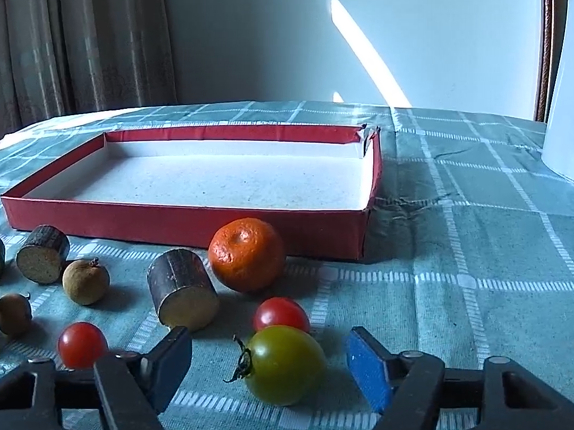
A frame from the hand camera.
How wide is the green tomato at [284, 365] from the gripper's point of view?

3.5 centimeters

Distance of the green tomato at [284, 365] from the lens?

15.3 centimeters

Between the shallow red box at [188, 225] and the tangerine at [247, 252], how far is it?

6.3 centimeters

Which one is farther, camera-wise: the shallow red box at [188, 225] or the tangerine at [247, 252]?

the shallow red box

